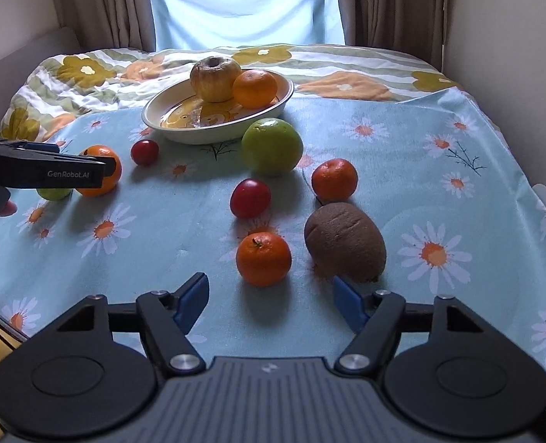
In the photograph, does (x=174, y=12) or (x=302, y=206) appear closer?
(x=302, y=206)

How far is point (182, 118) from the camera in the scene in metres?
0.36

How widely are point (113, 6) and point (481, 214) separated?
1882 mm

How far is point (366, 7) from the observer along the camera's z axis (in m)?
1.11

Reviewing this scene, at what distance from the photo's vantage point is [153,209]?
10.00 inches

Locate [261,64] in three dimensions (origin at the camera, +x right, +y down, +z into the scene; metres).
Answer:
(-0.044, -0.607, 0.999)

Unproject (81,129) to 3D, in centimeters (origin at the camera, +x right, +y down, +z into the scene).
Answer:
(-33.9, -16.0, 40.9)

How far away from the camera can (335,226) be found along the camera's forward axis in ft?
0.59

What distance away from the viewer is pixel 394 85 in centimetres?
83.3

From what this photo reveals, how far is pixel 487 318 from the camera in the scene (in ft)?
0.51

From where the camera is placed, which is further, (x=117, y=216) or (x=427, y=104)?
(x=427, y=104)

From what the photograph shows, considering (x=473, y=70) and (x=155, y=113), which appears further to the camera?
(x=473, y=70)

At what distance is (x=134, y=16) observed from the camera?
122.6 cm

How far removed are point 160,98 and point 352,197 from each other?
12.05 inches

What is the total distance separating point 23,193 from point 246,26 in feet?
5.02

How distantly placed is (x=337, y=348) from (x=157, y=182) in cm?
23.3

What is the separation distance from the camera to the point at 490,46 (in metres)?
0.70

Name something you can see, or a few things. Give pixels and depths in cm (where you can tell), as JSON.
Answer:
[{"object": "bowl", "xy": [172, 121]}, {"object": "daisy-print blue cloth", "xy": [420, 135], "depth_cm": 30.8}, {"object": "wrinkled yellow-brown apple", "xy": [213, 73], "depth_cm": 33.7}]
